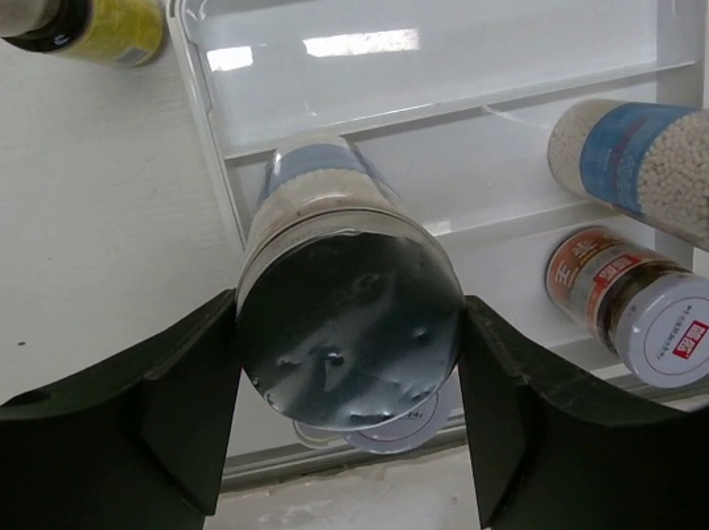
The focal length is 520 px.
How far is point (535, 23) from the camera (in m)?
0.292
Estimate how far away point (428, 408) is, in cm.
25.1
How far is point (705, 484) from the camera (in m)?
0.042
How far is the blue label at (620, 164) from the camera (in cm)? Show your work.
True span ≈ 5.2 cm
Opposite edges: (603, 199), (651, 104)
Span in the image = √((651 − 603)² + (199 − 104)²) = 106 px
Depth = focal length × true span / span in the image = 520 × 5.2 / 106 = 25.5 cm
